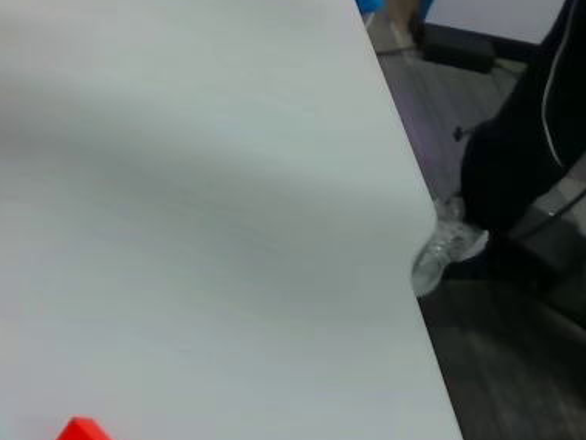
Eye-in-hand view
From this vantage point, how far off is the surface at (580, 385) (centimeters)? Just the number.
143.0

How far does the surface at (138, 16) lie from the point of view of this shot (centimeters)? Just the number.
52.6

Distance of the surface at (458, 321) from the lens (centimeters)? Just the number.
148.3

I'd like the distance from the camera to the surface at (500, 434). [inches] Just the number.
51.3

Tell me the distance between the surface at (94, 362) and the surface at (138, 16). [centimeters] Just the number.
27.6

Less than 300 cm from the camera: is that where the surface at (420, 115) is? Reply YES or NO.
YES

